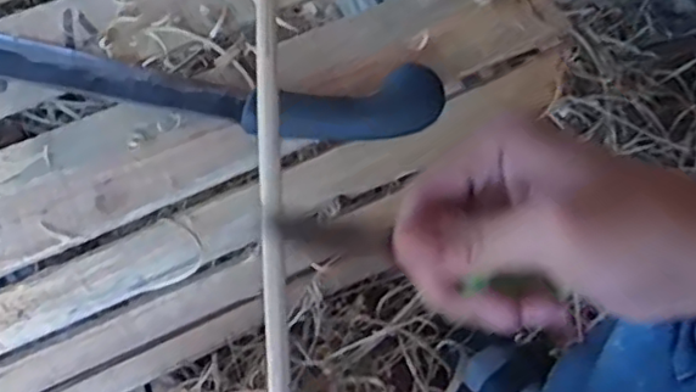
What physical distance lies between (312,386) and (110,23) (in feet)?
1.382

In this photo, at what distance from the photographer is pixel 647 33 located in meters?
1.016

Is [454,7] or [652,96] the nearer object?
[454,7]

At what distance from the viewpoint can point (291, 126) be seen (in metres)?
0.498

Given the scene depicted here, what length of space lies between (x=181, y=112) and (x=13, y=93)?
13.5 centimetres

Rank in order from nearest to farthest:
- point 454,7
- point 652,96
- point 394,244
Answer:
point 394,244, point 454,7, point 652,96

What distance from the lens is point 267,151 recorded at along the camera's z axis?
292 millimetres

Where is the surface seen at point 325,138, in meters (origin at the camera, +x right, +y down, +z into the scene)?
(-0.017, -0.041, 0.500)

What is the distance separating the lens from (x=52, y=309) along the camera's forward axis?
518 mm

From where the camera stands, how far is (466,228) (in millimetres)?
262

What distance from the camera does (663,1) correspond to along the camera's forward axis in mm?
1065

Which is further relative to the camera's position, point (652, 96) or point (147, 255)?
point (652, 96)

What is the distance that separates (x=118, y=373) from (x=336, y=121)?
15.28 inches

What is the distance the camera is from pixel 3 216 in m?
0.469

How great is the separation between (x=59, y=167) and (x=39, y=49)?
10.6 centimetres

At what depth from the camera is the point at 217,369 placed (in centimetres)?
76.8

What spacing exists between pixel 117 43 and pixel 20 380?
30.3 centimetres

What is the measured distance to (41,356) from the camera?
581 millimetres

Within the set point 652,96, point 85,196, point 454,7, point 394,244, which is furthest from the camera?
point 652,96

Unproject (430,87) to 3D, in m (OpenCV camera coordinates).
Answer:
(0.056, -0.078, 0.512)

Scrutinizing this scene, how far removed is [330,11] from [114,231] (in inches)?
21.91

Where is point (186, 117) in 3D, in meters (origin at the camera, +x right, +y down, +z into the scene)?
(-0.118, -0.057, 0.505)
